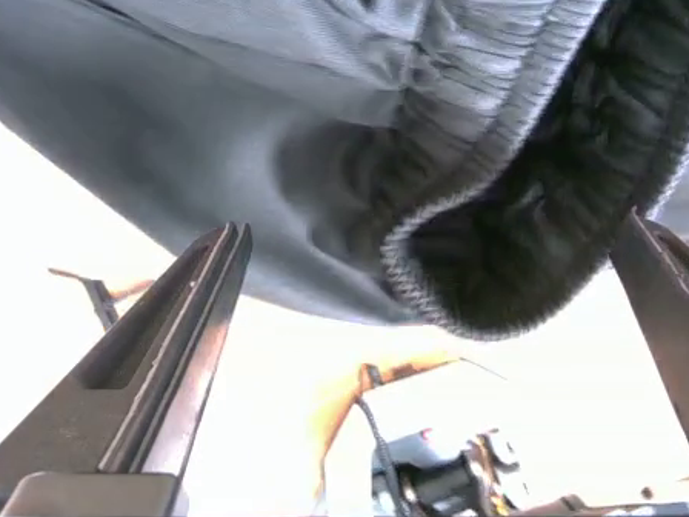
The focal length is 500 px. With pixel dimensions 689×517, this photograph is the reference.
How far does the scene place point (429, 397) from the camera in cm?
102.8

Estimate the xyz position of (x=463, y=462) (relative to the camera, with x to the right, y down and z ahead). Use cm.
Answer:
(26.0, 43.8, 104.6)

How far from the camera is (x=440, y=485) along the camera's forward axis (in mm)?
1034

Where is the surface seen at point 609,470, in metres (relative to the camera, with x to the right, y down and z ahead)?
(0.685, 0.546, 1.209)

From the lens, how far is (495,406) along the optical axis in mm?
1031

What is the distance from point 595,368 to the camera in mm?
1258

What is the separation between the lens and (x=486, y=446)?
1.06 meters

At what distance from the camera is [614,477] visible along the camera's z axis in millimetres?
1205

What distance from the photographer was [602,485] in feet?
3.94

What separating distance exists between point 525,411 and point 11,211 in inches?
37.64

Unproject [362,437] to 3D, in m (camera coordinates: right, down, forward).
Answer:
(0.041, 0.365, 1.017)

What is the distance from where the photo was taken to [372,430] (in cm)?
101.9

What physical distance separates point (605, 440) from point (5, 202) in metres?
1.34

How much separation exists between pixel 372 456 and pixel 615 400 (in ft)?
2.27

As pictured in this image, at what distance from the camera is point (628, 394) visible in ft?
4.07
